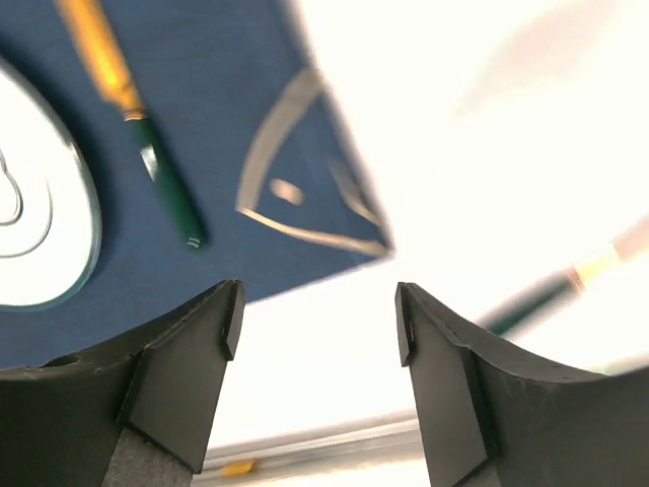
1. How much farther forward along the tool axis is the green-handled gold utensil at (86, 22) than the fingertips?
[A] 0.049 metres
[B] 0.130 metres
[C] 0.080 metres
[B] 0.130 metres
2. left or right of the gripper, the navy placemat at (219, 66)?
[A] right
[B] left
[B] left
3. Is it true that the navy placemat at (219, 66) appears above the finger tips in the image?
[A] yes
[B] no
[A] yes
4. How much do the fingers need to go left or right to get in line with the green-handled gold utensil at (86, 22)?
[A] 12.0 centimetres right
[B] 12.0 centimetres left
[B] 12.0 centimetres left
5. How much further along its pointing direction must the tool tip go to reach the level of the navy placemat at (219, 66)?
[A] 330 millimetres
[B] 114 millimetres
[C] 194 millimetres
[B] 114 millimetres
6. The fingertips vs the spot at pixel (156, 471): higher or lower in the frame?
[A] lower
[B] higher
[B] higher
